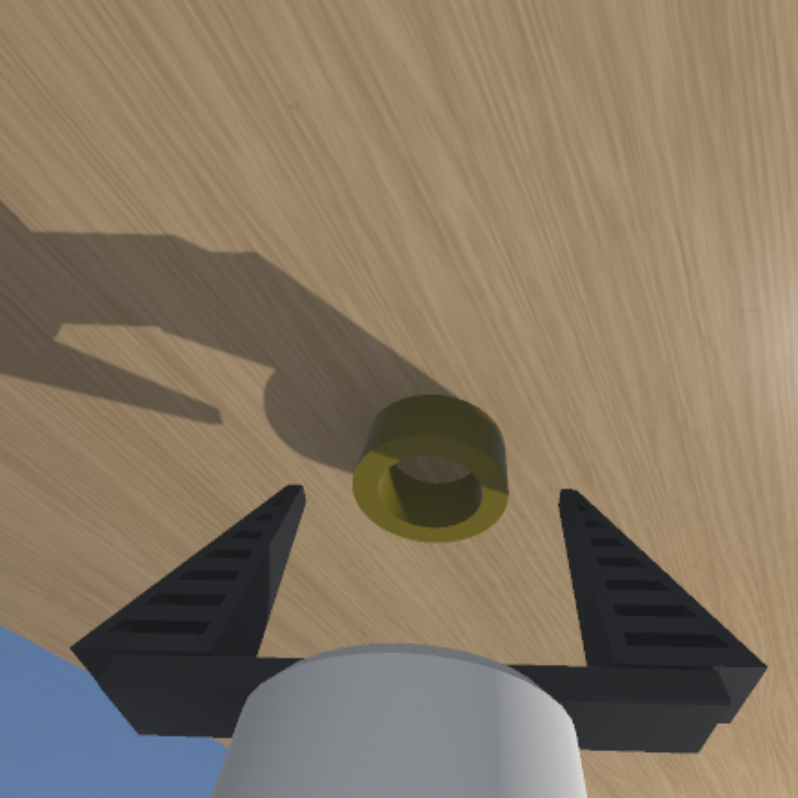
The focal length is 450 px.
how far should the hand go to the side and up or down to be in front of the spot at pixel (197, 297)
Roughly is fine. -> 7 centimeters to the left, then 6 centimeters up.
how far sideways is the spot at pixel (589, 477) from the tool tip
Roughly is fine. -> 5 centimeters to the right.
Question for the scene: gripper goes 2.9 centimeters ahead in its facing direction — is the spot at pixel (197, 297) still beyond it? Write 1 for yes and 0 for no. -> 0
